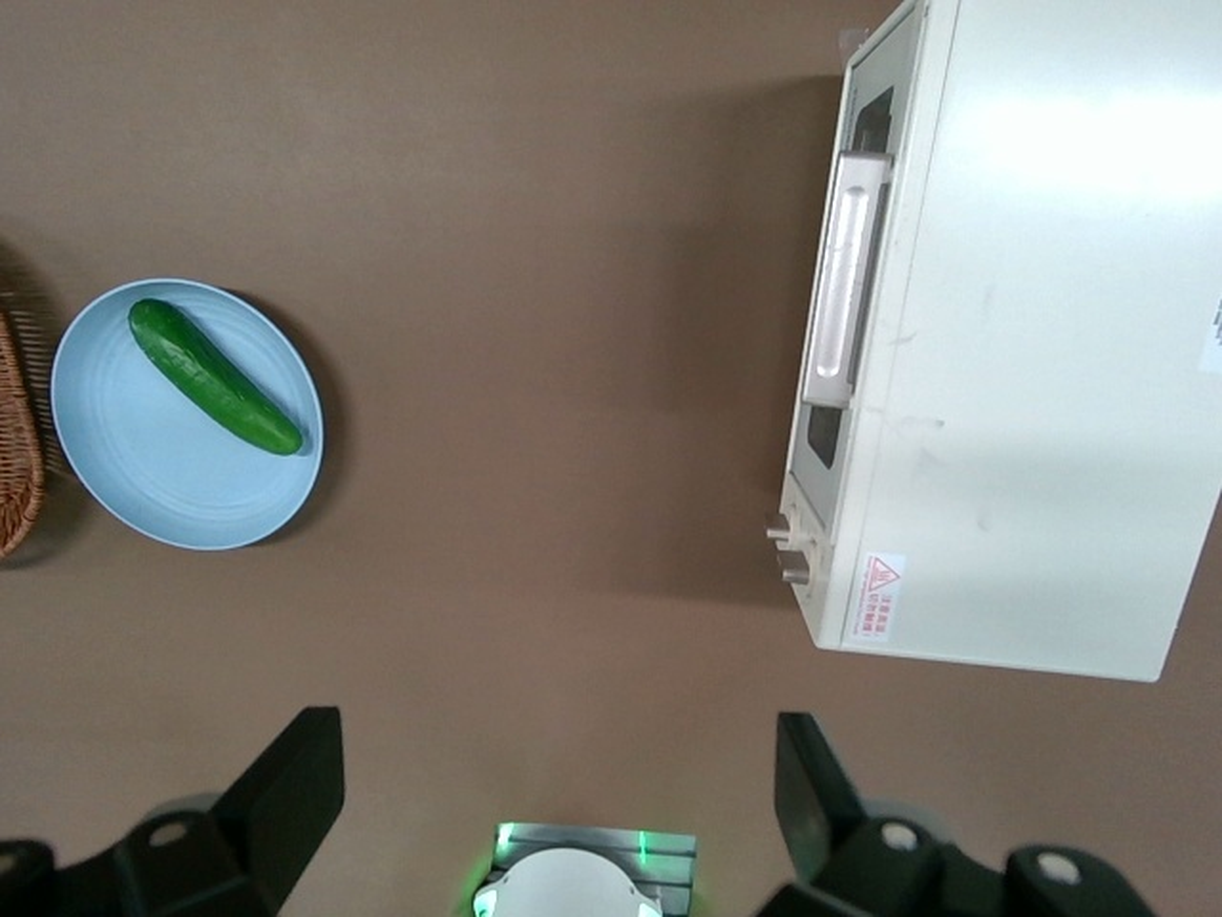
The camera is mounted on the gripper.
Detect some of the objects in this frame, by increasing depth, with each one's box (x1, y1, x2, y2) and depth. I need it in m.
1. white toaster oven: [769, 0, 1222, 680], 0.393 m
2. green cucumber: [128, 298, 304, 455], 0.568 m
3. brown wicker basket: [0, 311, 46, 558], 0.616 m
4. light blue plate: [52, 279, 323, 550], 0.626 m

